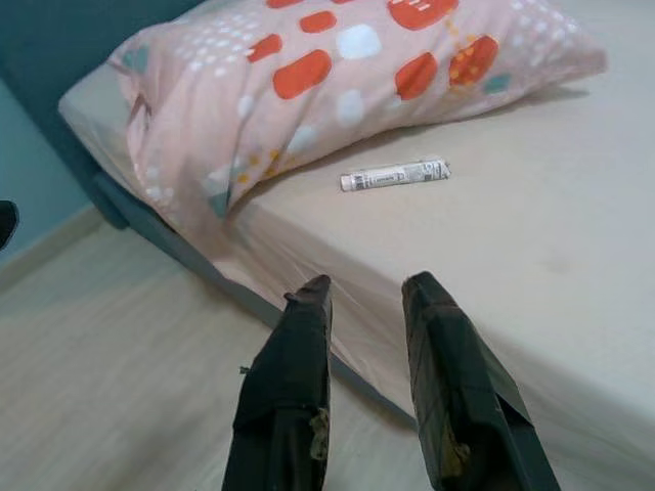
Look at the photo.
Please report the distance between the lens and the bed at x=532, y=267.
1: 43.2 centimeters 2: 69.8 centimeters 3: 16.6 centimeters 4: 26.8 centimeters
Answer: 1
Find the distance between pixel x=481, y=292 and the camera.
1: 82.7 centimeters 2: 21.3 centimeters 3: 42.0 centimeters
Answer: 3
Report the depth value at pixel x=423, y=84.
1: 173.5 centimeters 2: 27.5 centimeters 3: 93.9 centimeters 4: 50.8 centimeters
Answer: 4
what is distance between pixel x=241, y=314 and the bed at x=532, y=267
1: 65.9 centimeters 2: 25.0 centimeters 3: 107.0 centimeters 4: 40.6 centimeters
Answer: 1
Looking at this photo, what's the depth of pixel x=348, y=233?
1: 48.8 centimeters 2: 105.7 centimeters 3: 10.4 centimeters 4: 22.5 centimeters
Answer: 1
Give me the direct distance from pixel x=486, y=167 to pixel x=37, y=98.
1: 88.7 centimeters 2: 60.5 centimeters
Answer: 1
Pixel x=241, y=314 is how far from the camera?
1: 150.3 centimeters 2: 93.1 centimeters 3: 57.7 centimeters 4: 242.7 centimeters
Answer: 2
